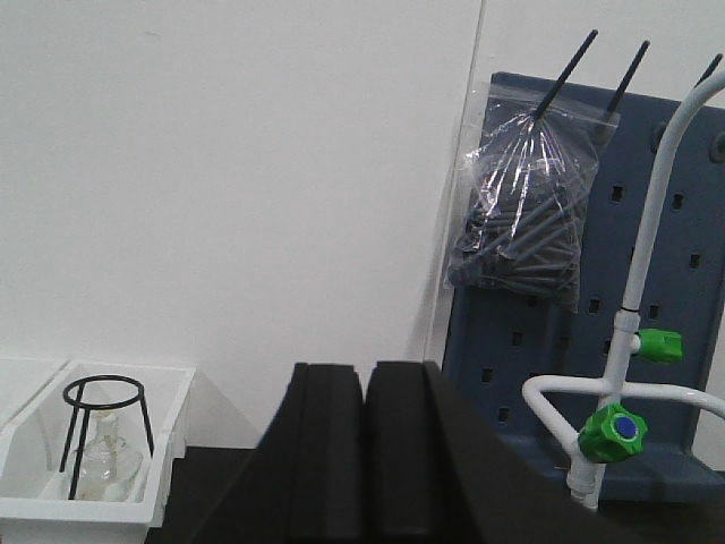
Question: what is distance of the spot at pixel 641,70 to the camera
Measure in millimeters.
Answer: 764 millimeters

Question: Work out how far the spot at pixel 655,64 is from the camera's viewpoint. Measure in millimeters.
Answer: 767 millimeters

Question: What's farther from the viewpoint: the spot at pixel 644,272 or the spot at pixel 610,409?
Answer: the spot at pixel 644,272

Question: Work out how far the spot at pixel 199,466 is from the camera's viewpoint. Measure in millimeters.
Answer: 729 millimeters

